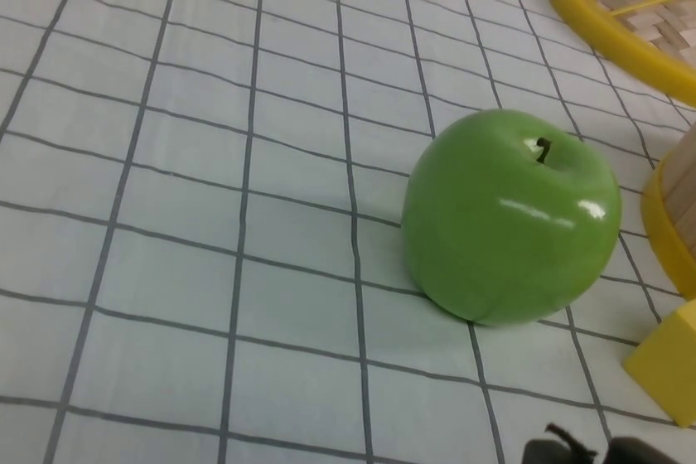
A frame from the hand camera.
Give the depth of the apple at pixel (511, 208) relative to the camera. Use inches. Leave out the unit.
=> 10.0
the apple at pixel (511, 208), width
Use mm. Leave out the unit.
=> 77
